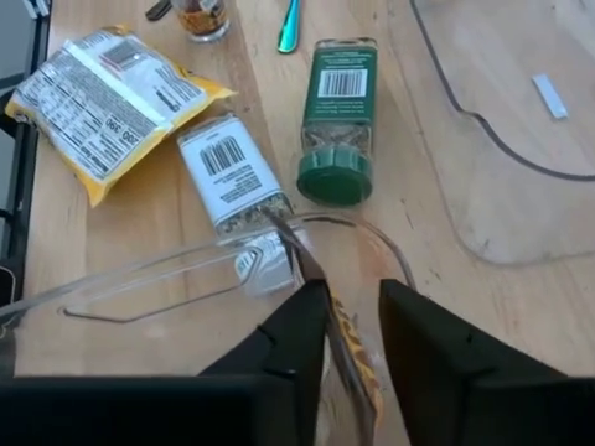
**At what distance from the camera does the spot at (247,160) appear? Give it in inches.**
9.1 inches.

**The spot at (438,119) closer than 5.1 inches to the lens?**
No.

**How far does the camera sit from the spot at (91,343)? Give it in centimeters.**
24.4 centimeters.

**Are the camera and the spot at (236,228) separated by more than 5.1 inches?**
Yes.

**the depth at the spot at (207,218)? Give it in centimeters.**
27.0 centimeters.

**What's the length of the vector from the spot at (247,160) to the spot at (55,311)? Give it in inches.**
6.2 inches.

